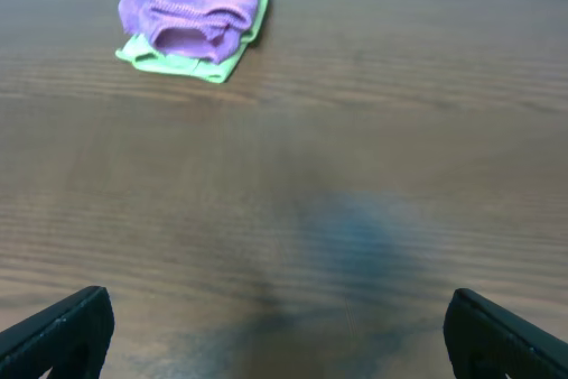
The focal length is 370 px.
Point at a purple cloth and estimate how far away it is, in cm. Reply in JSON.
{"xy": [192, 10], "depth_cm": 33.6}
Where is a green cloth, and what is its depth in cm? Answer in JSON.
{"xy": [150, 61], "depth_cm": 36.1}
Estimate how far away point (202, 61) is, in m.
0.356
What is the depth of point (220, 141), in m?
0.307
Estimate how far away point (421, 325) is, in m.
0.221
